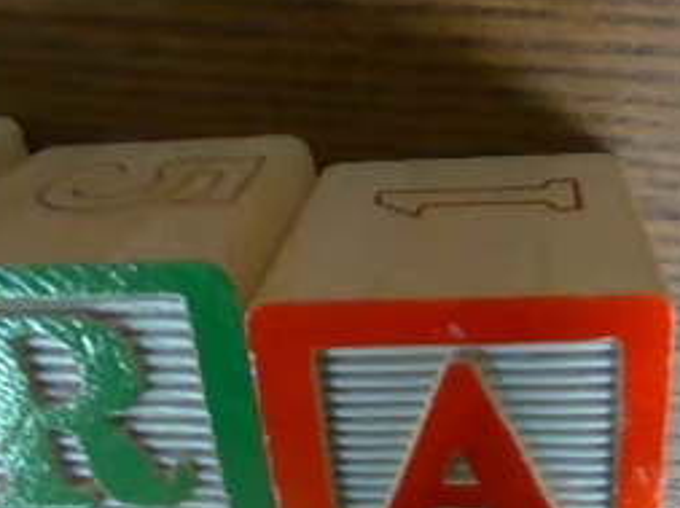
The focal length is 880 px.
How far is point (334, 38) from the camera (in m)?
0.08
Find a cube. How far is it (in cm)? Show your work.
Pixel: (463, 315)
Opposite edges: (259, 385), (667, 385)
Span in the image = 667 - 259 = 408 px
Physical span ≈ 2.9 cm
Depth = focal length × physical span / span in the image = 880 × 2.9 / 408 = 6.3 cm
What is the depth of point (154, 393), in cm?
6.7
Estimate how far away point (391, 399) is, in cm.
6.4
